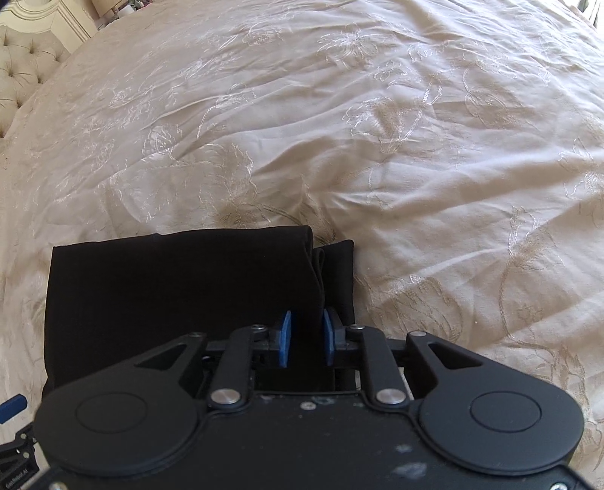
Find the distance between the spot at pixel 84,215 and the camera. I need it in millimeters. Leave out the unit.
248
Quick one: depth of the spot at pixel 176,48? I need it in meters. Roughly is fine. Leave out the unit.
0.37
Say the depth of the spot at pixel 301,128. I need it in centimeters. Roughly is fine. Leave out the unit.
21
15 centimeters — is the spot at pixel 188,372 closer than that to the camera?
yep
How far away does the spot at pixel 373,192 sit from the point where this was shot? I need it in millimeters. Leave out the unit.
173
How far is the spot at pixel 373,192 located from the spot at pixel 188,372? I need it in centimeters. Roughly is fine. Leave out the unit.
15
